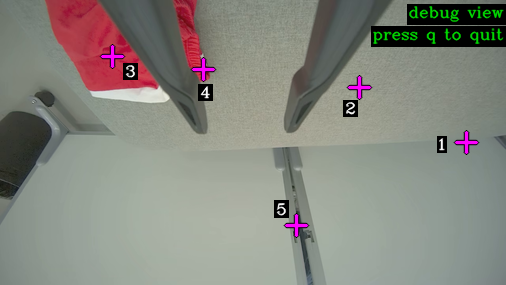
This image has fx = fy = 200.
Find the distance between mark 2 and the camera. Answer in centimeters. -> 30.7
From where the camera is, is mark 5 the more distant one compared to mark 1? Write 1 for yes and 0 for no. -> 0
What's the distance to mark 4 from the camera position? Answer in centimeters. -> 24.4
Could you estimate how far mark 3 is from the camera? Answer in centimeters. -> 22.8
